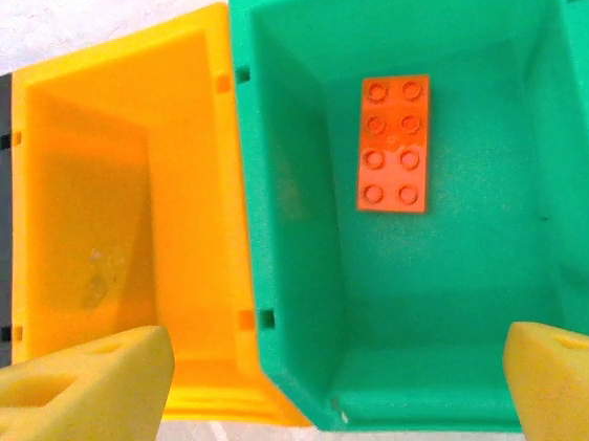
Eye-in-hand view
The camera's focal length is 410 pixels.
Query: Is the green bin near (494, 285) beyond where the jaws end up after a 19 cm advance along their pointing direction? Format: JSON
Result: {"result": false}
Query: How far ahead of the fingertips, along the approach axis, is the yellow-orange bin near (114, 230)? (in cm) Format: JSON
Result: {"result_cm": 12.5}
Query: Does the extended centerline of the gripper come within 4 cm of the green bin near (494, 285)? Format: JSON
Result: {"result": false}
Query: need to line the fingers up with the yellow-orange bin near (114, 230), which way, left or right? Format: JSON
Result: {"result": "left"}
